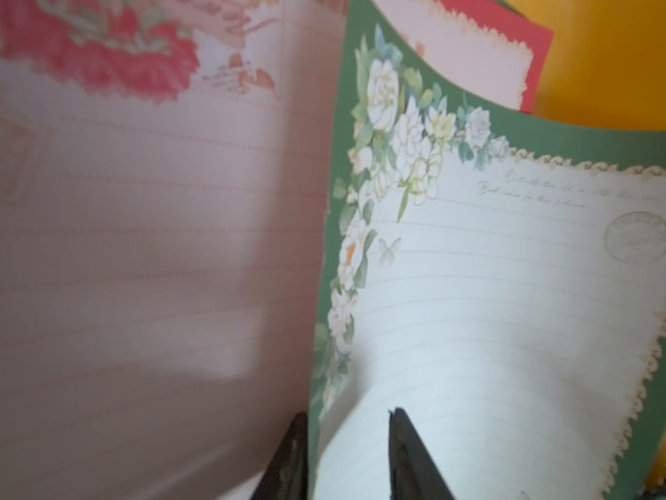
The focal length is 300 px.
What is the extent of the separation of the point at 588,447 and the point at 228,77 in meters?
0.174

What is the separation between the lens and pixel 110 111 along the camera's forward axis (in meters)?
0.059

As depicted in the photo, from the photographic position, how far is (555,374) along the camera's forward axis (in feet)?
0.389

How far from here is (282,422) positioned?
0.095m

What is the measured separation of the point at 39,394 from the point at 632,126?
0.194 meters

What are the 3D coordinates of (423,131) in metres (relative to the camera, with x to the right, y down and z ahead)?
(0.029, -0.035, 0.092)

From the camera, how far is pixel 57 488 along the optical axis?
0.069 meters

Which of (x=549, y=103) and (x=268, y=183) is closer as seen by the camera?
(x=268, y=183)

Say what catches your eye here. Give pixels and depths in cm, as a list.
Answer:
- red-bordered sheet (537, 54): 10.8 cm
- pink sheet (116, 258): 6.5 cm
- green-bordered sheet (508, 303): 12.2 cm

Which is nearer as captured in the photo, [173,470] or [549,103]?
[173,470]

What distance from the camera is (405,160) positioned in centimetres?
9.1

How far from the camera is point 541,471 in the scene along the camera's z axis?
4.83 inches

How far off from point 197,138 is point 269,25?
29 millimetres

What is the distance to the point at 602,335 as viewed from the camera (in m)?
0.110

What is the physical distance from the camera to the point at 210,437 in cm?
8.4

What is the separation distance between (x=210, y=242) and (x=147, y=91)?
0.101 feet

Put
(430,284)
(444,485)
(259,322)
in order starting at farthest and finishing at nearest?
1. (430,284)
2. (259,322)
3. (444,485)

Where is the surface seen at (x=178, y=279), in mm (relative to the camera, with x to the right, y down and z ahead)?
(-36, 6, 72)
